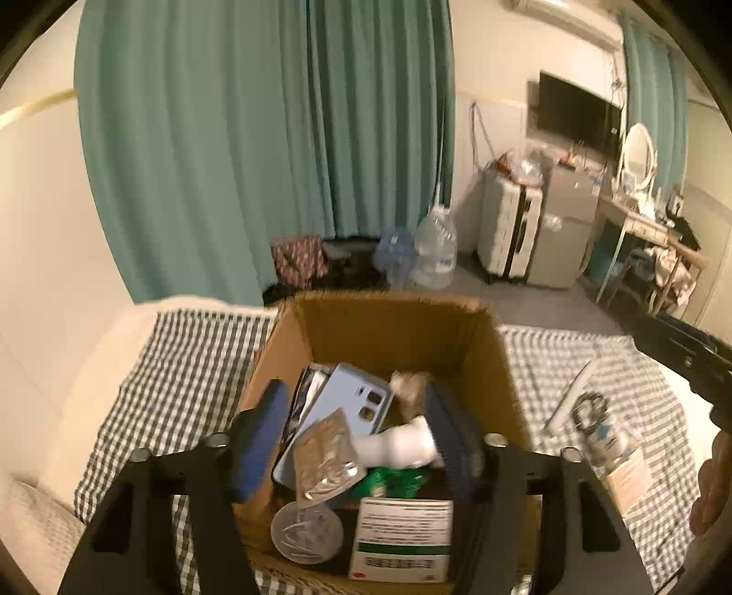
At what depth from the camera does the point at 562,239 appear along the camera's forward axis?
128.7 centimetres

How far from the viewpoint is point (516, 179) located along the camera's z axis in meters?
1.206

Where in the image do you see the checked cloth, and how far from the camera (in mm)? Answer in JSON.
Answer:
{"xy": [183, 380], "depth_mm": 381}

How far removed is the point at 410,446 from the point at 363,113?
1.889 m

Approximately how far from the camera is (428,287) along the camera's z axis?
1548 mm

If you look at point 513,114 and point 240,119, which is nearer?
point 240,119

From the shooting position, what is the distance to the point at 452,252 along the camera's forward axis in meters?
1.422

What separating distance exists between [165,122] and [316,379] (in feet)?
2.645

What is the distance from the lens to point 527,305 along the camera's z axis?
1418 millimetres

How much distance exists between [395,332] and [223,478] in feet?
0.878

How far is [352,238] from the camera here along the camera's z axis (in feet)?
6.818

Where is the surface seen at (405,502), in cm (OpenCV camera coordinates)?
(4.0, 15.0, 18.4)

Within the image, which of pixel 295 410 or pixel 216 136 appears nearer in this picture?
pixel 295 410

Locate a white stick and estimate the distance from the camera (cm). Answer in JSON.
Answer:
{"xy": [570, 394], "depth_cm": 32.7}

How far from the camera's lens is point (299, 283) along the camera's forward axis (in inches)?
58.33

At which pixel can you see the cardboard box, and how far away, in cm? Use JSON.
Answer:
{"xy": [499, 366], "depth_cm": 23.4}

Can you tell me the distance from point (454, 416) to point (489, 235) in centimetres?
167.6

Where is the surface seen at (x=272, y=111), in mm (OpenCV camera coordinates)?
(-407, -999, 1093)

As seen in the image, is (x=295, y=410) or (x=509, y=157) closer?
(x=295, y=410)

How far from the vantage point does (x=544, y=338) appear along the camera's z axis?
0.405 m
